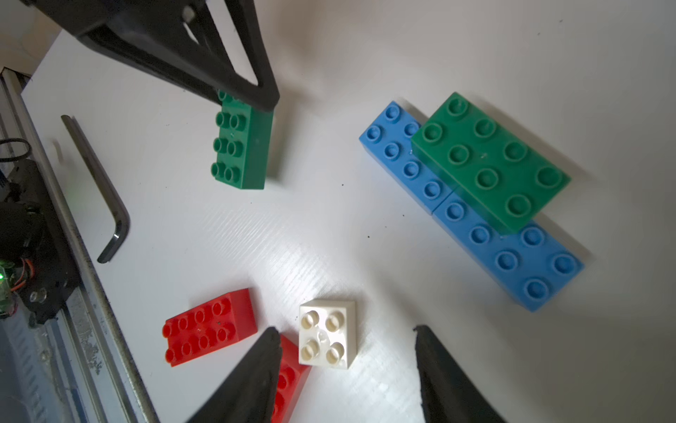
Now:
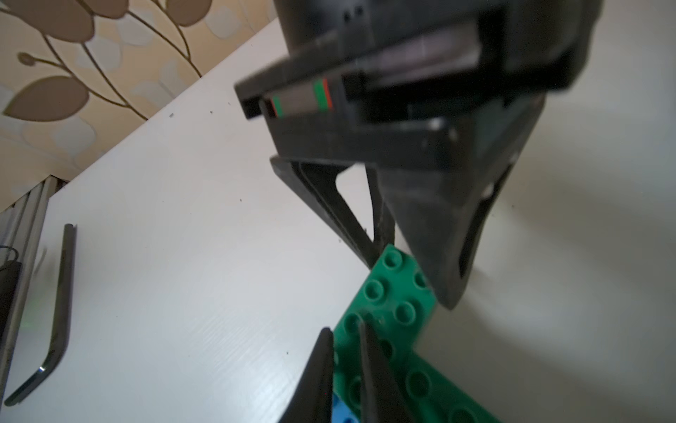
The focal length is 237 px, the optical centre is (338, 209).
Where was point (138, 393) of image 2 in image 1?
[212, 236]
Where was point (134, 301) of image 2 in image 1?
[176, 173]
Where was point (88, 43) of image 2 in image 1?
out of view
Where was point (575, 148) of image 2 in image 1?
out of view
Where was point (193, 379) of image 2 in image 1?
[259, 218]
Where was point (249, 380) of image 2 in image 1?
[310, 210]
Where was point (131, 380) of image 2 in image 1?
[202, 229]
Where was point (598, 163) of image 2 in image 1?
out of view
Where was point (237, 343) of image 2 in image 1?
[291, 187]
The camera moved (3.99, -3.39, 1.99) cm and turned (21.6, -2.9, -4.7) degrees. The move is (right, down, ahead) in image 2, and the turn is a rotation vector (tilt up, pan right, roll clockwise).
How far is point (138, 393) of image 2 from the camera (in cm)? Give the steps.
Match in image 1: (212, 236)
Lens distortion: small, but non-square pixels can throw off triangulation
Estimated depth ≈ 16.7 cm
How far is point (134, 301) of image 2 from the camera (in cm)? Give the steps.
Match in image 1: (176, 173)
Lens distortion: small
With the camera's turn undone = (176, 173) rotated by (-21.6, 2.9, 4.7) degrees = (192, 251)
Parallax in x = 192 - 134 = 58 px
Pixels from centre = 192 - 338 = -146 px
Depth = (focal length * move right - pixels from centre * move ahead) / parallax = (237 * 3.99 - (-146) * 1.99) / 58 = (945.63 - (-290.54)) / 58 = 1236.17 / 58 = 21.3 cm
